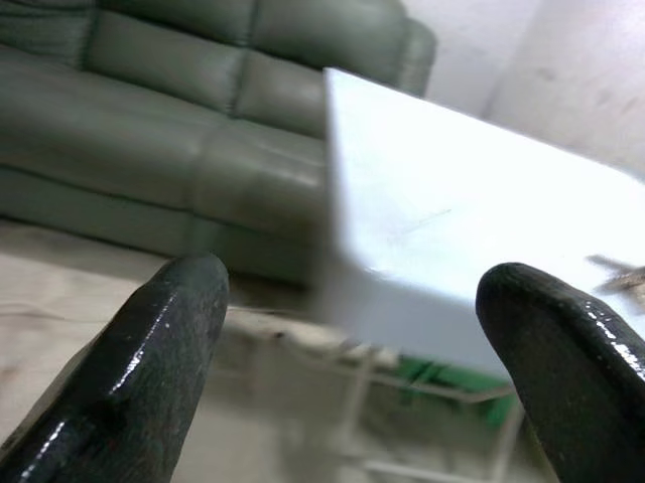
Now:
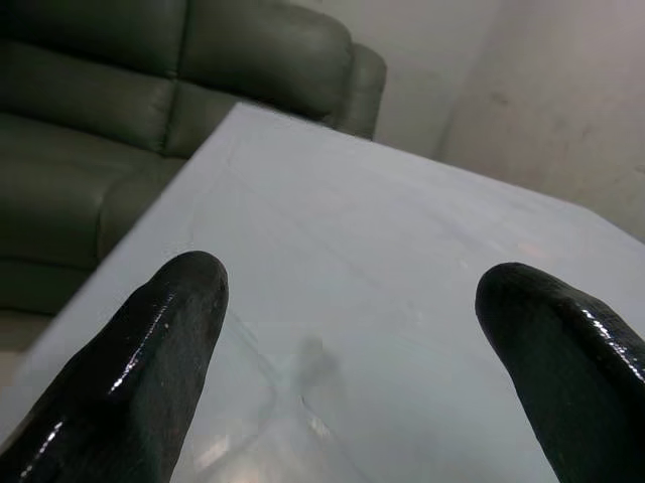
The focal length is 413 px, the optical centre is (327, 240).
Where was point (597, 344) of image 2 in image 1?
on the gripper
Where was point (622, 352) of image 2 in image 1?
on the gripper
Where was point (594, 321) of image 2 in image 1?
on the gripper
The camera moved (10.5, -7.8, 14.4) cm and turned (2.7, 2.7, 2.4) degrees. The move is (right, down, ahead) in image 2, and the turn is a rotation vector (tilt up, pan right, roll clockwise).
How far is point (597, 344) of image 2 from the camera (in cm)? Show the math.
Same point in image 1: it moves with the camera, so can't triangulate
Depth by eye ≈ 6.6 cm
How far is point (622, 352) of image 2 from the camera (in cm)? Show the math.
Same point in image 1: it moves with the camera, so can't triangulate
Depth by eye ≈ 6.3 cm
